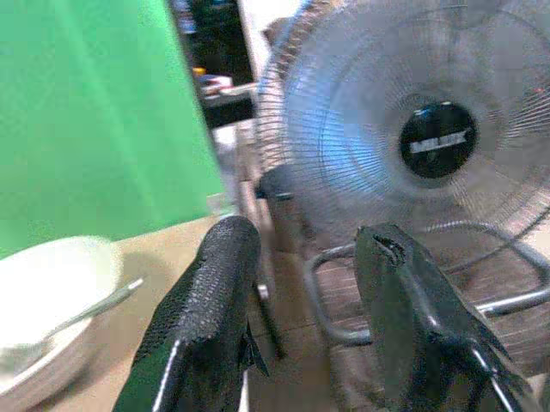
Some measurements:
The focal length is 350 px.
Question: Need depth of pixel 530,351 from the camera. I need it in cm. No need to be exact. Number only.
Answer: 49

Question: Depth estimate for pixel 89,181, please. I need it in cm. No need to be exact. Number only.
Answer: 36

Question: What's the distance from my viewpoint to pixel 467,231? I need it in cm. No need to be exact. Number only.
Answer: 51

Question: Looking at this photo, what's the depth of pixel 45,71? I need it in cm. No need to be exact. Number only.
Answer: 30

Question: Please determine how far apart pixel 89,181 and pixel 45,71 are. I need it in cm. No need to be exact. Number only.
Answer: 11

Question: Checking: how far is pixel 83,255 from my camera right now? I need it in cm. No need to be exact. Number only.
Answer: 30

Question: I'd like to know the distance between pixel 83,255 and pixel 530,351. I need it in cm. No need to be exact. Number only.
Answer: 57

